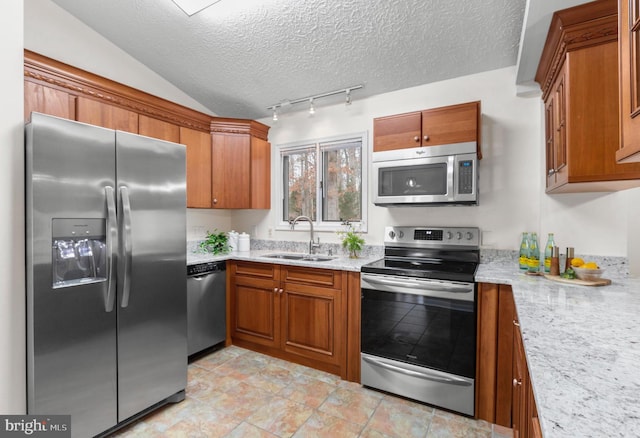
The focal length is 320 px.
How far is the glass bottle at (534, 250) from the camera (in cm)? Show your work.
Opposite edges: (534, 232), (533, 272)
Real size ≈ 26.6 cm
Size in pixels = sqrt((534 - 533)^2 + (272 - 232)^2) = 40 px
Distance = focal length * real size / size in pixels = 320 * 26.6 / 40 = 212.8 cm
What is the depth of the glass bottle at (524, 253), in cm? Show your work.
Opposite edges: (525, 232), (522, 270)
Real size ≈ 26.1 cm
Size in pixels = sqrt((525 - 522)^2 + (270 - 232)^2) = 38 px
Distance = focal length * real size / size in pixels = 320 * 26.1 / 38 = 219.8 cm
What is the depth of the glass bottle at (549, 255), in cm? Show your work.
Opposite edges: (552, 233), (544, 272)
Real size ≈ 26.0 cm
Size in pixels = sqrt((552 - 544)^2 + (272 - 233)^2) = 40 px
Distance = focal length * real size / size in pixels = 320 * 26.0 / 40 = 208.0 cm
